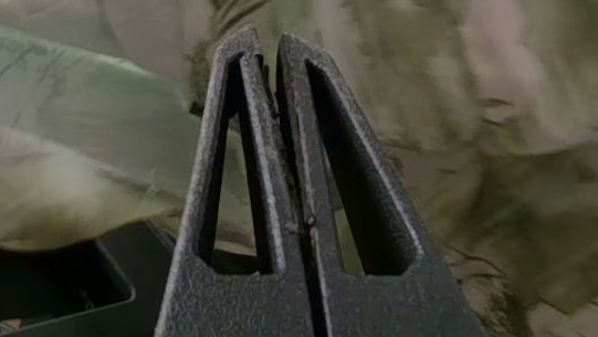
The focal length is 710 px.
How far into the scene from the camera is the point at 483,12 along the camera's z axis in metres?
0.249

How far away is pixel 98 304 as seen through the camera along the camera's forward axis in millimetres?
445

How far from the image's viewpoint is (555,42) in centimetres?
24.6

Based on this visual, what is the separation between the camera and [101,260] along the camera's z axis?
45.8cm

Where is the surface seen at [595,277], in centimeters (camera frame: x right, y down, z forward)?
(10.4, 3.8, 27.1)

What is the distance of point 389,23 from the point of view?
0.819 feet

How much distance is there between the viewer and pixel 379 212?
3.84 inches

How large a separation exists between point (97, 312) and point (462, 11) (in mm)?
263

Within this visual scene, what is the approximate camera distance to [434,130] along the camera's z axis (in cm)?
26.5

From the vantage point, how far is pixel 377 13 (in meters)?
0.248

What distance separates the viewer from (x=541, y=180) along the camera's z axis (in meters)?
0.277

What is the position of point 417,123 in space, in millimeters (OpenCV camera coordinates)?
(42, -17, 264)

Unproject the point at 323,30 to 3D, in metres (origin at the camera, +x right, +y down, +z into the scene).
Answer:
(0.008, -0.048, 0.246)
